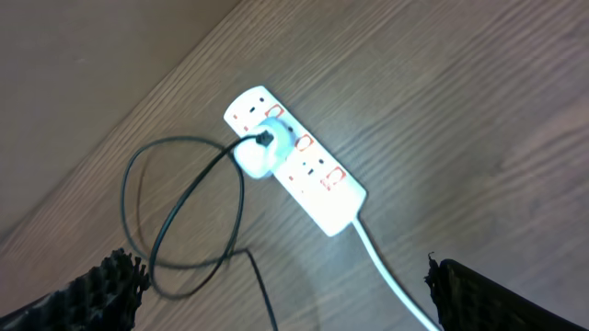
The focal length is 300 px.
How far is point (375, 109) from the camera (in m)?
0.358
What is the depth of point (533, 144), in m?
0.308
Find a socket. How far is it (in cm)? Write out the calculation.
Position in the image: (328, 192)
Opposite edges: (275, 176), (316, 140)
Size in the image = sqrt((316 - 275)^2 + (176 - 140)^2) = 55 px
Real size: about 6.5 cm
Distance from the camera = focal length * real size / size in the image = 300 * 6.5 / 55 = 35.5 cm
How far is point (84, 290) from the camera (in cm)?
6.9
